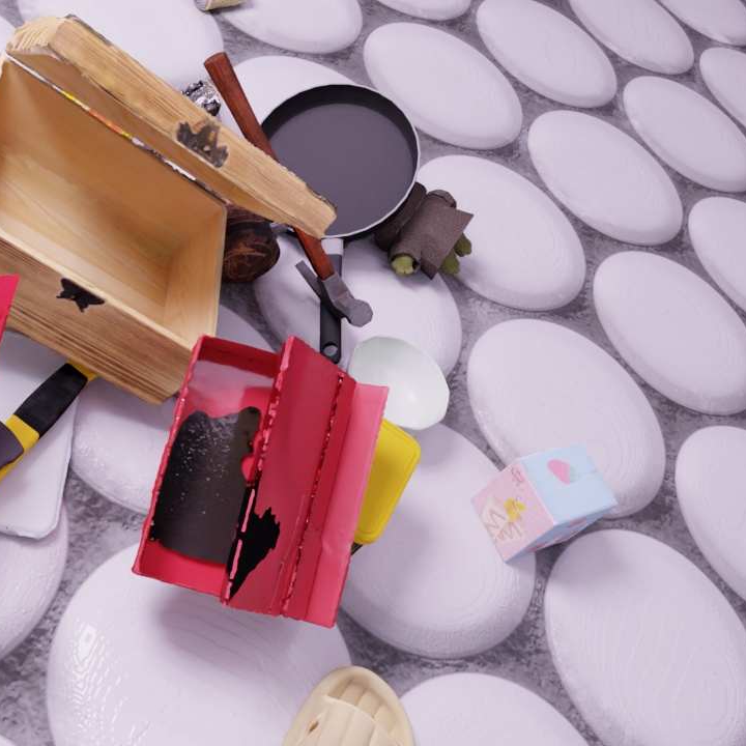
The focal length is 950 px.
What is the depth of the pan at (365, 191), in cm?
110.7
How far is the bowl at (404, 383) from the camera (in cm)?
101.3
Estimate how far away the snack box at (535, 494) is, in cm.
98.5
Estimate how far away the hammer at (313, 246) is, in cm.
96.9
